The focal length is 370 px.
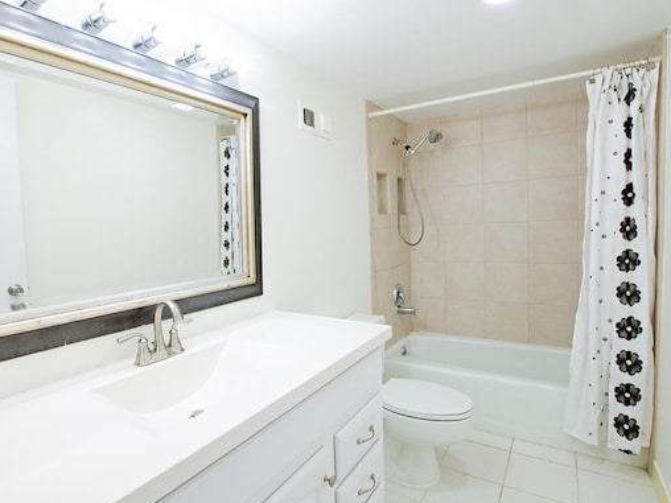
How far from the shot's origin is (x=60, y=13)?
93 centimetres

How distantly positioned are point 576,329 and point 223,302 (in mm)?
1868

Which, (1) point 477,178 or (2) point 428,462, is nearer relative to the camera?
(2) point 428,462

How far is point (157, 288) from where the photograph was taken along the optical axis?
120 cm

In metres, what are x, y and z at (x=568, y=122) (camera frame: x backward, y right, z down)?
(-2.63, 1.59, -0.89)

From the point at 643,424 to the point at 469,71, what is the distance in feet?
6.61

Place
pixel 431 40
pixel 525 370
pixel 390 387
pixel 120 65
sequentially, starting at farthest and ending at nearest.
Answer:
pixel 525 370 → pixel 390 387 → pixel 431 40 → pixel 120 65

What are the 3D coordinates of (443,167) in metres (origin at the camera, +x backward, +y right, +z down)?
(-3.03, 0.85, -0.68)

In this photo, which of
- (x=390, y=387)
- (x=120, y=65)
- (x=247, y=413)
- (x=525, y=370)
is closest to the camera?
(x=247, y=413)

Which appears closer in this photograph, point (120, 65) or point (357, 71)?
point (120, 65)

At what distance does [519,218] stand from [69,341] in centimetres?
282

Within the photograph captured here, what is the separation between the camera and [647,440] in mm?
1914

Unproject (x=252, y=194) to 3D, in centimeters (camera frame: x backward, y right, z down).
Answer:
(-151, -35, -23)

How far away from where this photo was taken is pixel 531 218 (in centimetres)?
278

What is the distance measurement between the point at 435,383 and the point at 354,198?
1.23 metres

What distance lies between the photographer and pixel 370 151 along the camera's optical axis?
2.52 m

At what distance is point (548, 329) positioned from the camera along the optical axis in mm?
2777

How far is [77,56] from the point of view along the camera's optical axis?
0.96 metres

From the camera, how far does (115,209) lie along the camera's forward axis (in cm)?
111

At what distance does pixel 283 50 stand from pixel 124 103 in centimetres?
86

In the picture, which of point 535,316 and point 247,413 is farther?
point 535,316

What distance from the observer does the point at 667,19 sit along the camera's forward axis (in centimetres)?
166

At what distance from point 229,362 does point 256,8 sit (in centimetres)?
129
